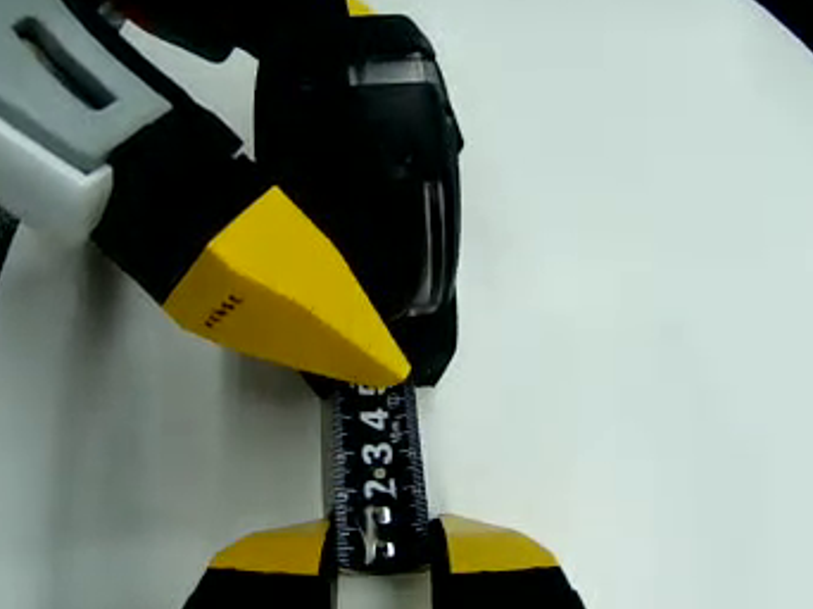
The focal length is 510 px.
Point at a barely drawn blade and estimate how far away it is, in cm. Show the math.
Location: (379, 462)
Opposite edges: (333, 480), (424, 480)
Span in pixels = 424 - 333 = 91 px
Real span ≈ 2.2 cm
Depth = focal length * real span / span in pixels = 510 * 2.2 / 91 = 12.3 cm
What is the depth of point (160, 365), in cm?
15.6
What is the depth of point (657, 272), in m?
0.17
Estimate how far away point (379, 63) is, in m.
0.10
